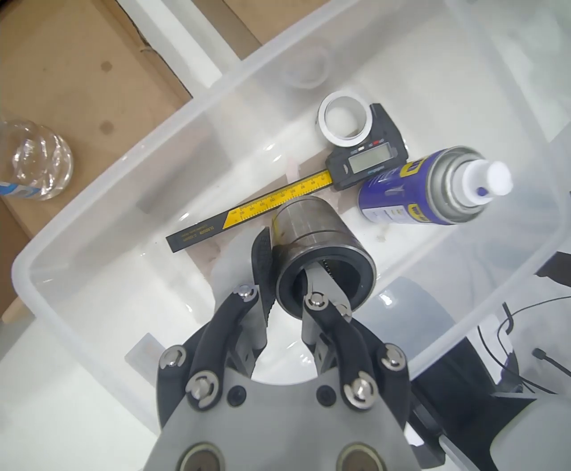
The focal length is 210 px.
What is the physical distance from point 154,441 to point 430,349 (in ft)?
0.979

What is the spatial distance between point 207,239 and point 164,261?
47mm

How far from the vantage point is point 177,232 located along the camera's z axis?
191mm

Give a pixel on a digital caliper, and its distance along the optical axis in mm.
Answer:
[285,191], 194 mm

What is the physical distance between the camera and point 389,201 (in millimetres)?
153

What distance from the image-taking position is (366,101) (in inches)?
7.84

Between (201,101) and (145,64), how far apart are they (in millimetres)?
152

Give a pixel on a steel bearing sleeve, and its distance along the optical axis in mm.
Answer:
(319, 243), 111 mm

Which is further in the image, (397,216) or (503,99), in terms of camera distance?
(503,99)

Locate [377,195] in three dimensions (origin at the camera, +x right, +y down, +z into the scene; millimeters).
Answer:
(76, -39, 168)

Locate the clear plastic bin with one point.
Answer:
(126, 167)

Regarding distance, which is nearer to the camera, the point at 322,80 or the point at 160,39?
the point at 322,80

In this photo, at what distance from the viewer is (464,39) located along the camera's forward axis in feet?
0.646

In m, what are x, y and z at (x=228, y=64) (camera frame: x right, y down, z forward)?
(-0.048, -0.167, 0.190)

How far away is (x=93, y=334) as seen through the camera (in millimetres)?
207

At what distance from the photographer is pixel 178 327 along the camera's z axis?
0.692 ft

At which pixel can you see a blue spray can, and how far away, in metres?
(427, 187), 0.115 metres

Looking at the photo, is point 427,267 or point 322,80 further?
point 427,267

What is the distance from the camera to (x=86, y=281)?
0.657 feet

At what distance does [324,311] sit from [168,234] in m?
0.172

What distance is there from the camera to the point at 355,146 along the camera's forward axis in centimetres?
18.6
